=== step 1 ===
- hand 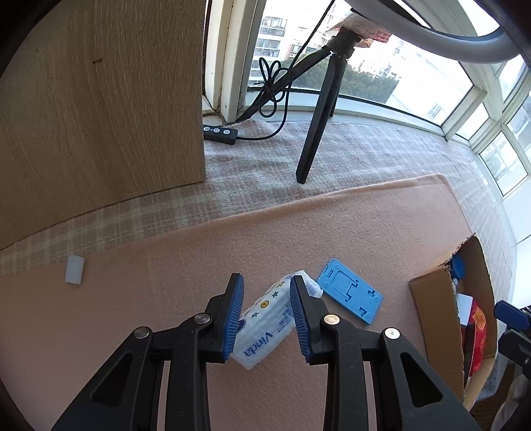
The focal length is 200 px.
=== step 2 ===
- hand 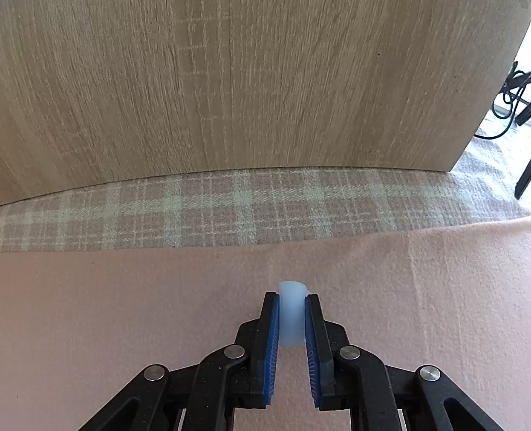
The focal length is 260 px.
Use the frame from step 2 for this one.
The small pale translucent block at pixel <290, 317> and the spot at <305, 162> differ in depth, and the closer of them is the small pale translucent block at pixel <290, 317>.
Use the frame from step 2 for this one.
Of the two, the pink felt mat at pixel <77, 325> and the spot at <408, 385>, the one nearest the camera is the spot at <408, 385>.
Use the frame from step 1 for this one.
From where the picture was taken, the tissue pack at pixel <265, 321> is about 0.116 metres away.
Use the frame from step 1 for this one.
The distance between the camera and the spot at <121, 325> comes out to 0.133 metres.
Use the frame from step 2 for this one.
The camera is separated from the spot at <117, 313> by 0.127 metres.
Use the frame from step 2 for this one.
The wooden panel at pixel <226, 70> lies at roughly 0.108 metres from the camera.
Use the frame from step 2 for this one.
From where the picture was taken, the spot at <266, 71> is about 0.112 metres away.
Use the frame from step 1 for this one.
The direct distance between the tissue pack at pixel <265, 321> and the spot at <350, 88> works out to 0.462 metres.
